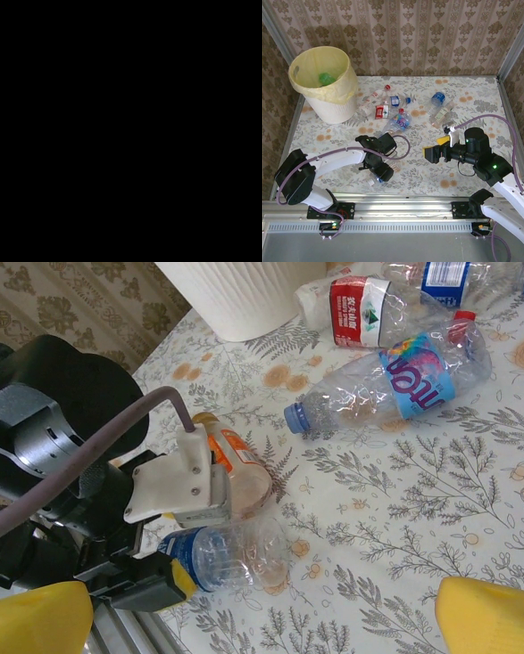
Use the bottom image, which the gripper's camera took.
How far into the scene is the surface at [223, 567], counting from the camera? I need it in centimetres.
approx. 31.2cm

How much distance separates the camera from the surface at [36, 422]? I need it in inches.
approx. 6.7in

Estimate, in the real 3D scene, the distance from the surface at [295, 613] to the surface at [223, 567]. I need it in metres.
approx. 0.077m

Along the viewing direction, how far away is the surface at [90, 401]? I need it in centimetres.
approx. 17.8cm

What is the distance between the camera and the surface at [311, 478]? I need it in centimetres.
approx. 37.2cm

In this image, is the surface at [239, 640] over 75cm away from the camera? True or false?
false

